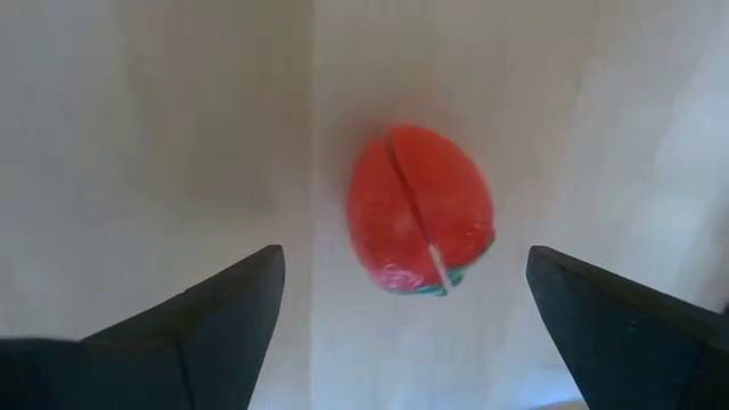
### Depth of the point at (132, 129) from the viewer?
about 10.3 cm

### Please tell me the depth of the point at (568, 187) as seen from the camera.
about 15.6 cm

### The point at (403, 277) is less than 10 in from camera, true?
yep

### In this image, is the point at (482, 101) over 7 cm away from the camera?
yep

